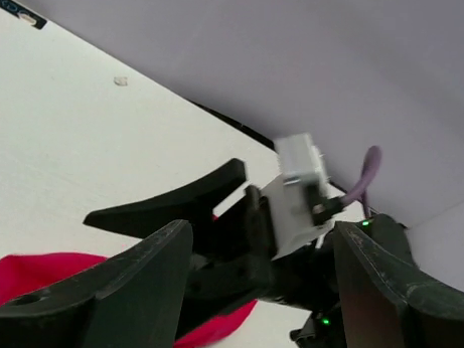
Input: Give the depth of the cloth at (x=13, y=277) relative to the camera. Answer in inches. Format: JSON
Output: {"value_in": 18}
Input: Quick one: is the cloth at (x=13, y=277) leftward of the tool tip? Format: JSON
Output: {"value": true}
